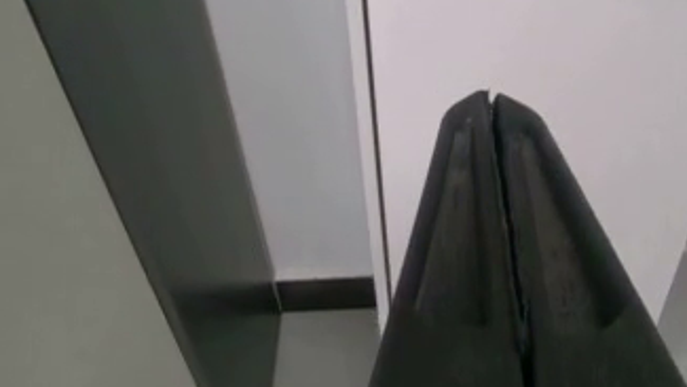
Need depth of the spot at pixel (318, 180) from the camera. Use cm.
~83.4 centimeters.
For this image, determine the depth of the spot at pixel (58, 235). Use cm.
~52.8 centimeters.
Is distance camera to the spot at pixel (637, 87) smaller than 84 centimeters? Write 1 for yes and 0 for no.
1
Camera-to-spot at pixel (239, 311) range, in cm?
~79.8 centimeters.
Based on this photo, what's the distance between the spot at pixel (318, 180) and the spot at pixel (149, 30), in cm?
~33.7 centimeters.
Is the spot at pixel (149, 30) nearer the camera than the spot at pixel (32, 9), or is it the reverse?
The spot at pixel (32, 9).
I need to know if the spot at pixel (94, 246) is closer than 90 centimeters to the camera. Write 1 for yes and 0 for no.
1
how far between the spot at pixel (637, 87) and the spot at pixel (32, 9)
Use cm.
~35.1 centimeters.
